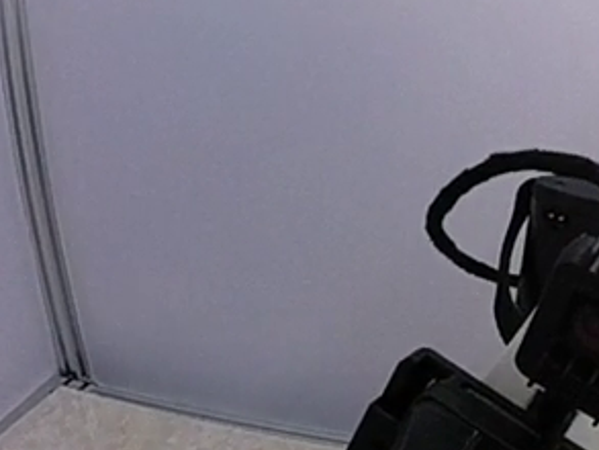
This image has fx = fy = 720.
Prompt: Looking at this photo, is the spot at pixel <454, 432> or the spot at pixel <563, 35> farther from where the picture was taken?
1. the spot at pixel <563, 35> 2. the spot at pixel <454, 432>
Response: 1

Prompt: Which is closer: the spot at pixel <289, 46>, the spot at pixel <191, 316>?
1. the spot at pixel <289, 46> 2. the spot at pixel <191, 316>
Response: 1

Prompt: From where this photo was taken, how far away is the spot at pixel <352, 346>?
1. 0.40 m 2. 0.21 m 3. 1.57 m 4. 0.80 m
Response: 4

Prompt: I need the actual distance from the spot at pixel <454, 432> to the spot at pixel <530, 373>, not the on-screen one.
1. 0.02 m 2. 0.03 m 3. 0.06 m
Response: 2

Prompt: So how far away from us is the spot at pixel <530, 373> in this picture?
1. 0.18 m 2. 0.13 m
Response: 1

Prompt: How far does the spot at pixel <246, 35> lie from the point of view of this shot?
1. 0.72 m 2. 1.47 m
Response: 1

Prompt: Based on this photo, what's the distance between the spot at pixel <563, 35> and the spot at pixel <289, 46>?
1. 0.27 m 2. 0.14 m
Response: 1

